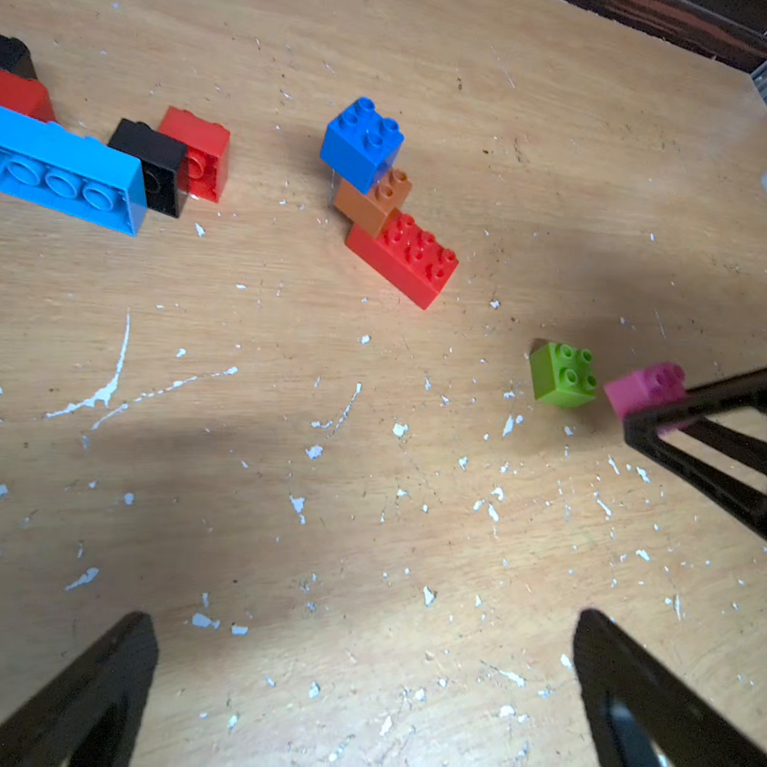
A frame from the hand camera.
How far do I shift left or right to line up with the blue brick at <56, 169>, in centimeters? Maybe 13.7 cm to the left.
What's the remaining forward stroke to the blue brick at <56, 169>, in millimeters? 156 mm more.
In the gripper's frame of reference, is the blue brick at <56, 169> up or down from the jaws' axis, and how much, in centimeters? Shift 8.3 cm up.
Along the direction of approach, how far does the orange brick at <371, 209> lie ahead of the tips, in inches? 7.6 in or so.
